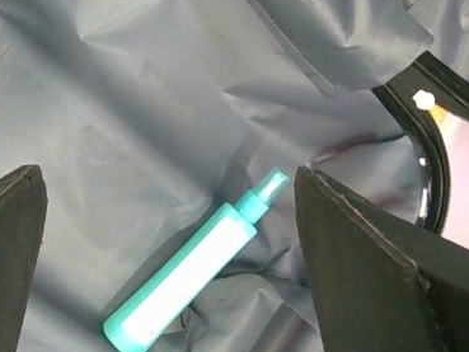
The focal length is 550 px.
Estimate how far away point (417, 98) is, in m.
0.381
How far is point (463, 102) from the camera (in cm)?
37.4
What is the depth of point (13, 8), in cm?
35.5
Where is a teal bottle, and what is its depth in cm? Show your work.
Position in the image: (193, 268)
Endpoints: (115, 347), (286, 175)
Size in pixels = sqrt((286 - 115)^2 + (347 - 175)^2) = 243 px
True size: about 17.7 cm
Distance from the camera = focal length * true size / size in pixels = 550 * 17.7 / 243 = 40.1 cm
